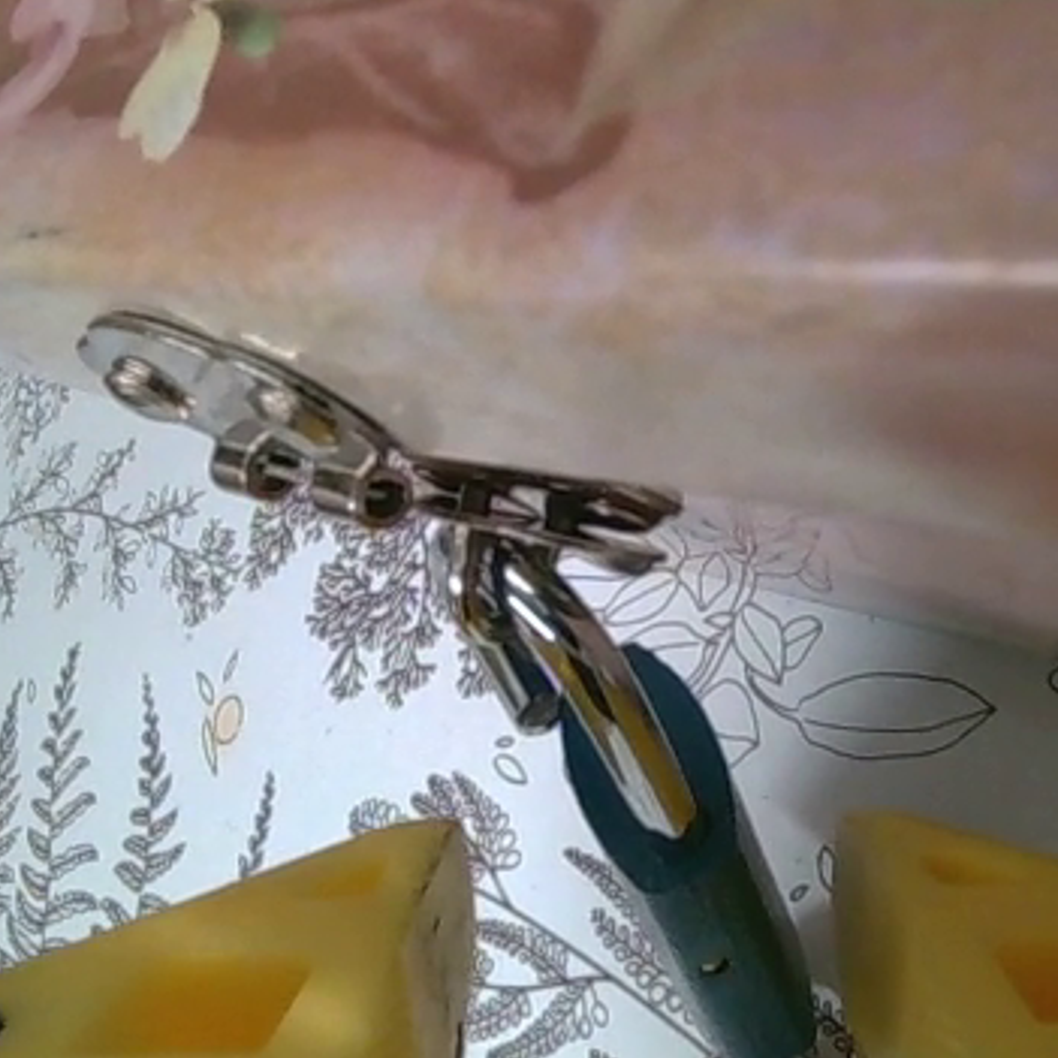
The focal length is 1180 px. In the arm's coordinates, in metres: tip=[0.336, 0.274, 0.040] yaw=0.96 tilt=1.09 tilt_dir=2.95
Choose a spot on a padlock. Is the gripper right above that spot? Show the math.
Padlock: at (691, 857)
Going straight down, the gripper lands at: (653, 866)
Offset right in the picture ≈ 0.009 m
Offset up in the picture ≈ -0.001 m
Picture right, in the arm's axes = (cos(yaw), sin(yaw)) = (cos(0.96), sin(0.96)) = (0.574, 0.819)
Picture up, in the arm's axes = (-sin(yaw), cos(yaw)) = (-0.819, 0.574)
Move = offset right × picture right + offset up × picture up = 0.009 × (0.574, 0.819) + (-0.001) × (-0.819, 0.574) = (0.006, 0.007) m
Goal = tip + move = (0.336, 0.274) + (0.006, 0.007) = (0.342, 0.281) m
Length of the move = √(0.006² + 0.007²) = 0.009 m
Lined up (within 0.02 m)? 0.009 < 0.02, so yes
